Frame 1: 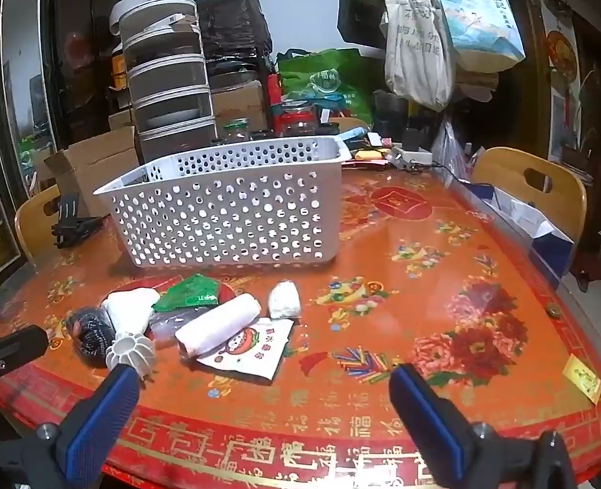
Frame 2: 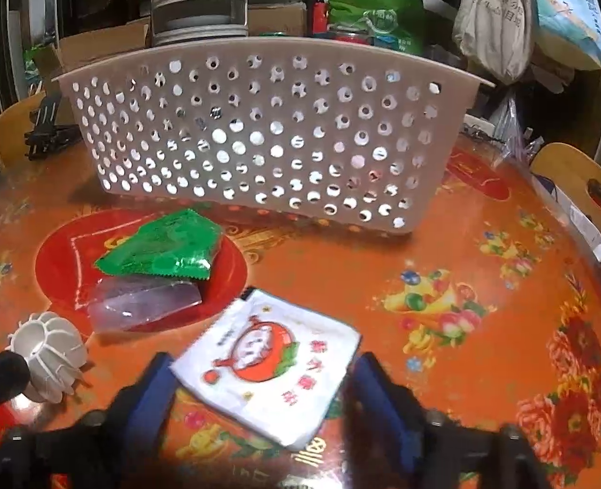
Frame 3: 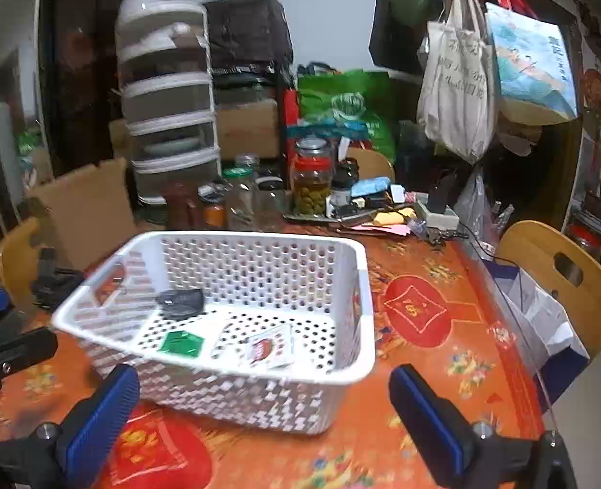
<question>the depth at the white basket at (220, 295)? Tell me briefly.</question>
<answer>The camera is 41.2 cm from the white basket at (220, 295).</answer>
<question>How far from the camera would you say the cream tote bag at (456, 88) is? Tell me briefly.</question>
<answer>Approximately 66.7 cm.</answer>
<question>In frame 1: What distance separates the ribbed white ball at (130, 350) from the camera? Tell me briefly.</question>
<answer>It's roughly 18.8 cm from the lens.</answer>
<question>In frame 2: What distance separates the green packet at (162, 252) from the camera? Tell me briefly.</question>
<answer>It's roughly 14.3 cm from the lens.</answer>
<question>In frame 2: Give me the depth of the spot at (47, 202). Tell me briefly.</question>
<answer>It's about 22.8 cm away.</answer>
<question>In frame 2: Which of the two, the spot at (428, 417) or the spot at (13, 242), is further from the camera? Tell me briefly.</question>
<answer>the spot at (13, 242)</answer>
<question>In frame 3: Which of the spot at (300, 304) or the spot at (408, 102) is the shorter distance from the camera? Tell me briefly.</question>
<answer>The spot at (300, 304) is closer.</answer>
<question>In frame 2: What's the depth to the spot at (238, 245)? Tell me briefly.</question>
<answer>Somewhere near 19.1 cm.</answer>
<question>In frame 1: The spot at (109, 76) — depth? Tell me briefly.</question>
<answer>The camera is 110.6 cm from the spot at (109, 76).</answer>
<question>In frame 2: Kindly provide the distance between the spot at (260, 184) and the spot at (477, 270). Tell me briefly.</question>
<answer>roughly 16.9 cm</answer>
